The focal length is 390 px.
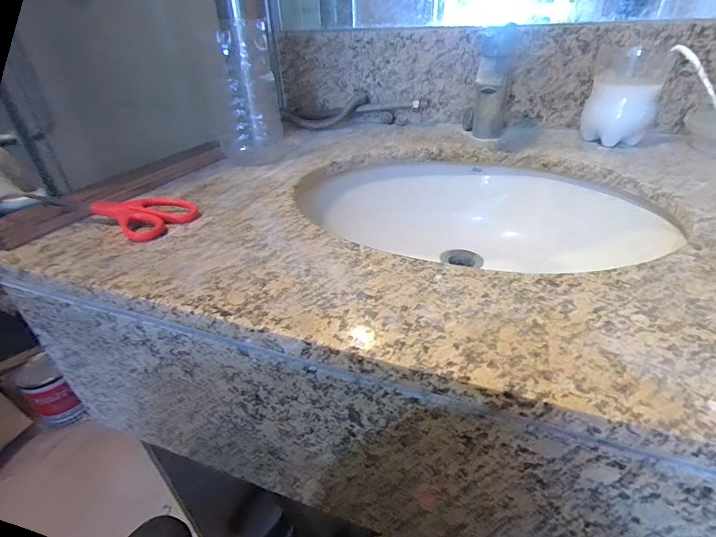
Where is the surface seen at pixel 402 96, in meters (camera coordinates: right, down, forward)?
(0.083, -0.325, 0.729)

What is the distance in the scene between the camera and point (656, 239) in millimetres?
482

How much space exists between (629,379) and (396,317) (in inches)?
5.70

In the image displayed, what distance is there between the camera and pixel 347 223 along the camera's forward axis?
23.15 inches

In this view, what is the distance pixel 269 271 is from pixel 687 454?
0.298 metres

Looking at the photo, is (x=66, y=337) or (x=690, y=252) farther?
(x=66, y=337)

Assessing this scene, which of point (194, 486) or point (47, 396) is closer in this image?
point (194, 486)

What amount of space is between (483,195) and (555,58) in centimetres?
25.2

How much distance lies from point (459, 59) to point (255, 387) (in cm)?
63.0

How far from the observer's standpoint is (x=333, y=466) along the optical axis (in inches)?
13.77

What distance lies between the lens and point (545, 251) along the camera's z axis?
1.864 feet

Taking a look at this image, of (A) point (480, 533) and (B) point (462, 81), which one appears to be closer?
(A) point (480, 533)

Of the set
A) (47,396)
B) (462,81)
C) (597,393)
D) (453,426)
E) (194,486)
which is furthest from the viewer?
(47,396)

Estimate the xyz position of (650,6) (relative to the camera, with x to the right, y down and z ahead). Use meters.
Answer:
(0.905, -0.812, 1.198)

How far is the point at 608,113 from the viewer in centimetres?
56.4

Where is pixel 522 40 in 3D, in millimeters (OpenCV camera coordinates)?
(264, -365, 620)

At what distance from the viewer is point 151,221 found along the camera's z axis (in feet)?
1.369

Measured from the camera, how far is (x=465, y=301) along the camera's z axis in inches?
11.50

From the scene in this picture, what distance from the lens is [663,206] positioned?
0.446 m

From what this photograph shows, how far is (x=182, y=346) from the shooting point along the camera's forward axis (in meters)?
0.331

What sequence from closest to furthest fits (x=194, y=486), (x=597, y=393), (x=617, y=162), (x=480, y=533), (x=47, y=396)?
(x=597, y=393), (x=480, y=533), (x=617, y=162), (x=194, y=486), (x=47, y=396)

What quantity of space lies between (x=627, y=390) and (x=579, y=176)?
15.61 inches

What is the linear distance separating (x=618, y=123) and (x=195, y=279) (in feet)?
1.999
